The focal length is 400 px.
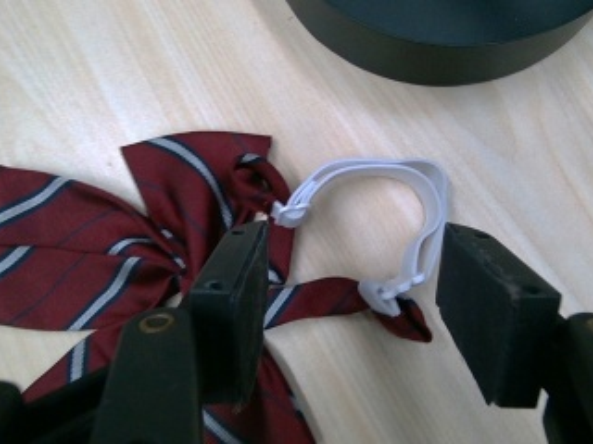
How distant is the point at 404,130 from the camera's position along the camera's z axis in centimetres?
16.3

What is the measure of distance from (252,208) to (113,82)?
0.09m

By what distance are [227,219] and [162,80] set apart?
69 millimetres

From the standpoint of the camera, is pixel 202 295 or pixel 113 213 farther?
pixel 113 213

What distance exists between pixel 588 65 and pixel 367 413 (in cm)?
16.6

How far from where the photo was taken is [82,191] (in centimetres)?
16.4

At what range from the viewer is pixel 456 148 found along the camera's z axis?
160 mm

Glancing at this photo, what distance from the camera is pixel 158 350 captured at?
6.2cm

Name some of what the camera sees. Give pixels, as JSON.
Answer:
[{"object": "bow tie", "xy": [80, 241]}]

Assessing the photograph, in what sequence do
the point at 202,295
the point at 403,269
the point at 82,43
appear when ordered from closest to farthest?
1. the point at 202,295
2. the point at 403,269
3. the point at 82,43

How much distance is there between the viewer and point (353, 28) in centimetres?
14.3

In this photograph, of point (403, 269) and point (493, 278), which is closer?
point (493, 278)

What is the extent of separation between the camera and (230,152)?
16.3cm

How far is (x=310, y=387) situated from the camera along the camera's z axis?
0.506 feet

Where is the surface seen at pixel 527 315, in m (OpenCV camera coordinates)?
(0.040, 0.016, 0.068)

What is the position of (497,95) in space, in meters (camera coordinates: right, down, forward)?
(0.083, -0.052, 0.162)

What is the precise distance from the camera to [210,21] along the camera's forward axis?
0.18 m

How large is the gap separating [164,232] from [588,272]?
164 mm
